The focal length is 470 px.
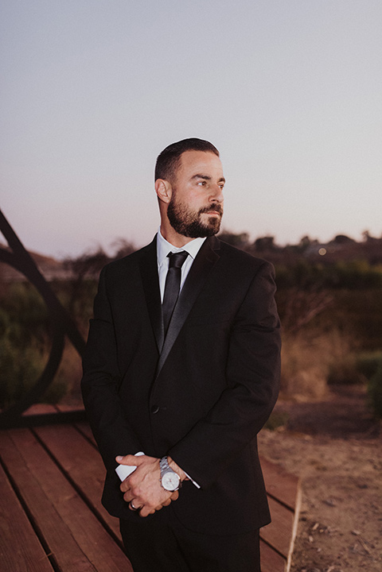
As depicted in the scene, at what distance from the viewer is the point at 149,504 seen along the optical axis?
1.23 metres

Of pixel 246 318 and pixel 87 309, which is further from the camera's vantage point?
pixel 87 309

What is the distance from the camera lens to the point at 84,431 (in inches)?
130

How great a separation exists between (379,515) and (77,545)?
5.77 feet

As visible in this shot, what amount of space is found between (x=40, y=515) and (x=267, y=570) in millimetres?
1096

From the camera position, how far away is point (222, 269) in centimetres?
142

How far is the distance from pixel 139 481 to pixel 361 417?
4808 millimetres

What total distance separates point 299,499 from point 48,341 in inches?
204

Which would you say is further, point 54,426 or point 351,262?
point 351,262

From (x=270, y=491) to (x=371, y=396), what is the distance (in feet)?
9.02

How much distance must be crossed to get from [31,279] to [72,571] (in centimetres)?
174

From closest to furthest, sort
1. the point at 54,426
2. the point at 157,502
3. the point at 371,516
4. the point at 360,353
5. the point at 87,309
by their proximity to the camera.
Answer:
the point at 157,502 < the point at 371,516 < the point at 54,426 < the point at 87,309 < the point at 360,353

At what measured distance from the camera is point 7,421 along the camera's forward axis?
325cm

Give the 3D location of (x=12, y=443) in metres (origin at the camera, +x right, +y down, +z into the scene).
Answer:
(-1.17, 1.03, 3.06)

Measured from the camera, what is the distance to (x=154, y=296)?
1440 millimetres

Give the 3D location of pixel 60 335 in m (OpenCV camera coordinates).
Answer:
(-0.89, 0.34, 3.19)

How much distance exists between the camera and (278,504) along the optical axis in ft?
8.05

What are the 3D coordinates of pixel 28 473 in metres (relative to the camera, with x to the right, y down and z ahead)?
(-0.93, 1.07, 2.67)

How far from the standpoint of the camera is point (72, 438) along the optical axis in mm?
3164

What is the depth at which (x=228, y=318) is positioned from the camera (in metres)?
1.37

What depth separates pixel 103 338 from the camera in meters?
1.51

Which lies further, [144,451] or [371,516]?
[371,516]

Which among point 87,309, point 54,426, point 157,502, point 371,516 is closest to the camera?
point 157,502
